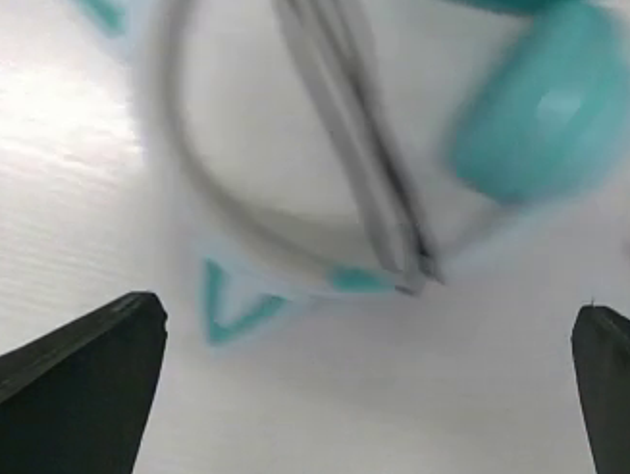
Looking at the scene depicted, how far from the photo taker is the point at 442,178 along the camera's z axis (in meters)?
0.345

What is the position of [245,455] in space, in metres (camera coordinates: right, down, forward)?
(-0.031, 0.099, 0.349)

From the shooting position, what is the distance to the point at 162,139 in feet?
1.079

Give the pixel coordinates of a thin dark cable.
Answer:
[367,128]

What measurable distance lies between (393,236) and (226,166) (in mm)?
81

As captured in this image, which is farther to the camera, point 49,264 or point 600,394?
point 49,264

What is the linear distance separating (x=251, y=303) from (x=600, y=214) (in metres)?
0.172

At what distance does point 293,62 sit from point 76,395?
23.8cm

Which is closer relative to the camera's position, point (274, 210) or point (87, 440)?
point (87, 440)

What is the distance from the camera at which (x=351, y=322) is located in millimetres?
348

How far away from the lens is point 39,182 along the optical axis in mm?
325

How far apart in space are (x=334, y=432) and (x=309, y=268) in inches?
3.07

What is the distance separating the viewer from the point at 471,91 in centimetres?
34.2

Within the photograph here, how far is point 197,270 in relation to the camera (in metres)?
0.337

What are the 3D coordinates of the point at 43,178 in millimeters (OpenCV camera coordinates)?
(-111, -24, 325)

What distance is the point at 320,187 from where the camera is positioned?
339 mm

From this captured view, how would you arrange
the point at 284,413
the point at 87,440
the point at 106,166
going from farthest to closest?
the point at 284,413, the point at 106,166, the point at 87,440

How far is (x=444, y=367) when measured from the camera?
1.169 ft
